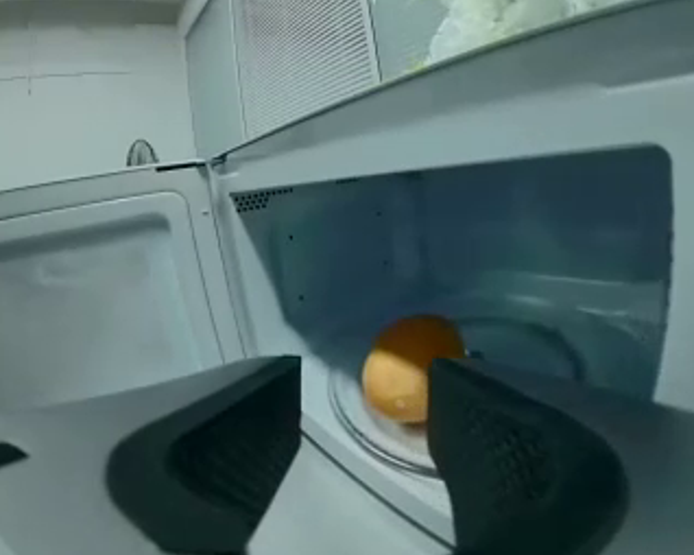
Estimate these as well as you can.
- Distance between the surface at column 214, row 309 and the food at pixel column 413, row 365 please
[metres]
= 0.175
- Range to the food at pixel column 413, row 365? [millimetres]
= 205
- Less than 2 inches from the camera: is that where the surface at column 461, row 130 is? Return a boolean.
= false
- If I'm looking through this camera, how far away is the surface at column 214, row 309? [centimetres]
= 28.4
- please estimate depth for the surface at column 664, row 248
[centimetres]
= 23.8
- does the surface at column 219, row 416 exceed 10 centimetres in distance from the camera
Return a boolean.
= false
